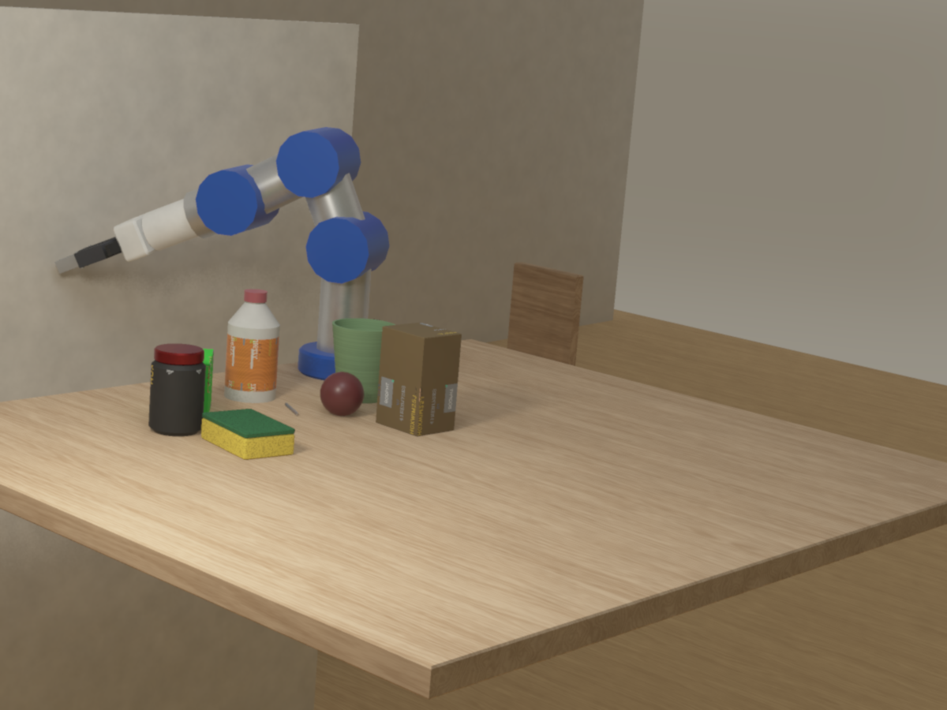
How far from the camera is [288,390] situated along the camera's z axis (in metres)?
2.454

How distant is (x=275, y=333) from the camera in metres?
2.366

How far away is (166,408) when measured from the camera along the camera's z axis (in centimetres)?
216.0

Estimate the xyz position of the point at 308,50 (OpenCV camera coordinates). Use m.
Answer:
(-0.268, -0.492, 2.947)

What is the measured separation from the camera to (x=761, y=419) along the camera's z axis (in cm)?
251.0

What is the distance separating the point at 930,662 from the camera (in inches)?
150.87

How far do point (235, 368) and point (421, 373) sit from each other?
26.9cm

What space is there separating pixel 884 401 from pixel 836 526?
4.429 m

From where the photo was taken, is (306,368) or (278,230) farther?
(278,230)

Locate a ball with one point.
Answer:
(342, 394)

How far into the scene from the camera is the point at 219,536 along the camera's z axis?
1.815 m

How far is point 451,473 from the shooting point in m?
2.110

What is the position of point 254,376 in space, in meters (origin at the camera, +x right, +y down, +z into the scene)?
(-0.284, 0.028, 2.360)

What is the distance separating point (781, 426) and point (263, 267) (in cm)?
93.7

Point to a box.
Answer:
(418, 379)

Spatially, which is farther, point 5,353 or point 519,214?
point 519,214

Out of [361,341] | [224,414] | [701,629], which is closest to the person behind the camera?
[224,414]

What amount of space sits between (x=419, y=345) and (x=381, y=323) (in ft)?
0.722

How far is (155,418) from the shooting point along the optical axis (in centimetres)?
216.9
